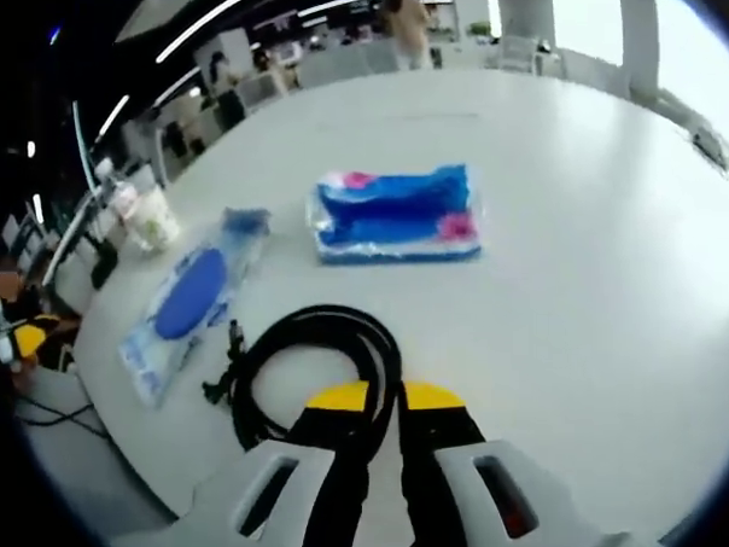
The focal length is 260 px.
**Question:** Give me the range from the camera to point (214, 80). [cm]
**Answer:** 221.5 cm or so.

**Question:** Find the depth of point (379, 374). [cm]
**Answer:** Estimated at 13.5 cm.

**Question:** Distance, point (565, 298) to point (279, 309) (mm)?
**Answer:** Just about 201 mm.

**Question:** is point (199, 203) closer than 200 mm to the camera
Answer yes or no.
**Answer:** no

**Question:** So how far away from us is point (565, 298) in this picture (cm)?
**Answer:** I'd estimate 13.0 cm.

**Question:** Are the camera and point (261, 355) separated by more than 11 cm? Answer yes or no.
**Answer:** yes

